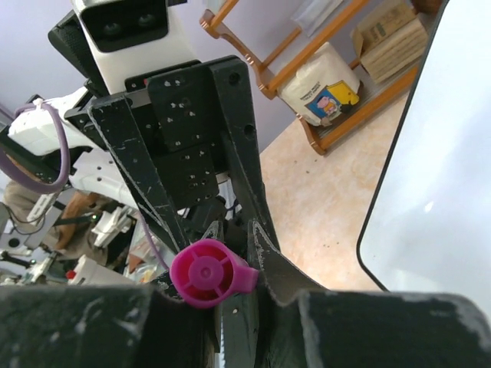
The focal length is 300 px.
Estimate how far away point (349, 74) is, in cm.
52.7
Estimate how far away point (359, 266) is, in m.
0.386
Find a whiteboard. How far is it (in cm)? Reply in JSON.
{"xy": [425, 241], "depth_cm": 27.5}
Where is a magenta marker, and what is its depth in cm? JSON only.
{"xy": [209, 272], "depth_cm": 7.5}
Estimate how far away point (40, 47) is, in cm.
66.1
